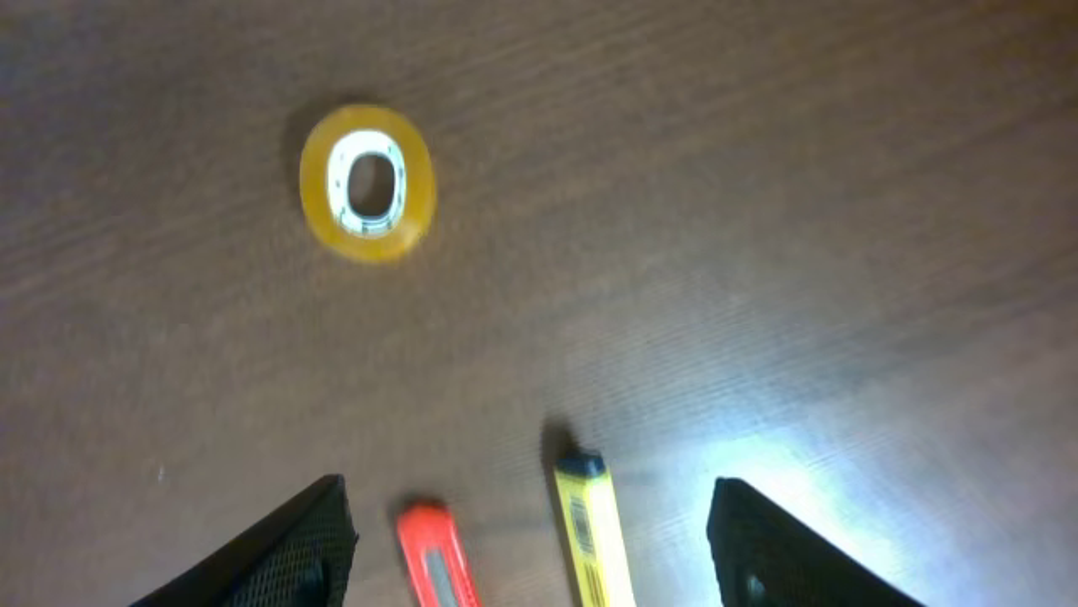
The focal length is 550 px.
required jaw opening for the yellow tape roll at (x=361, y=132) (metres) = 0.05
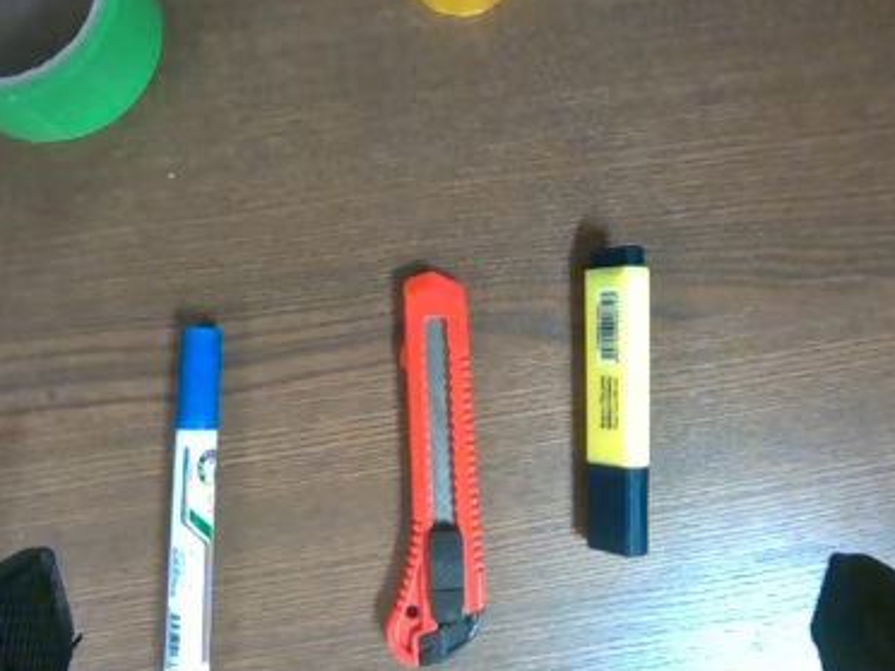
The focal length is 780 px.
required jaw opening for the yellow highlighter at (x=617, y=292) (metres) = 0.02
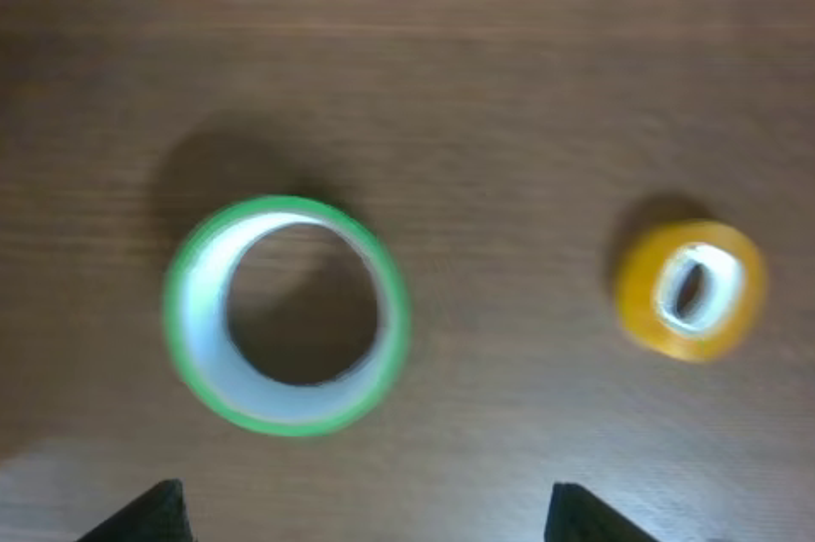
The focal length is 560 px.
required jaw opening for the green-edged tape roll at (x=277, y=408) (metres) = 0.09
